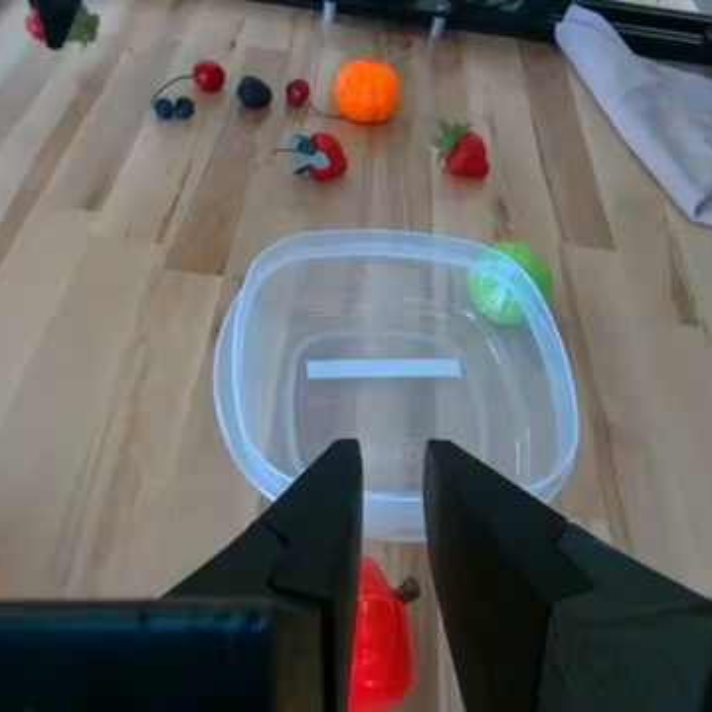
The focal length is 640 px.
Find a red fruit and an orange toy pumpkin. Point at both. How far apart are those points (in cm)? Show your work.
Red fruit: pixel (461, 147), depth: about 46.8 cm
Orange toy pumpkin: pixel (368, 91), depth: about 49.1 cm
Gap across the image: about 8.4 cm
Depth gap = 49.1 - 46.8 = 2.3 cm
Distance = sqrt(gap across the image^2 + depth gap^2) = sqrt(8.4^2 + 2.3^2) = 8.7 cm
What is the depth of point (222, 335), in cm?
36.2
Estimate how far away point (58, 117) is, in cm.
47.4
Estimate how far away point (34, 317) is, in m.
0.359
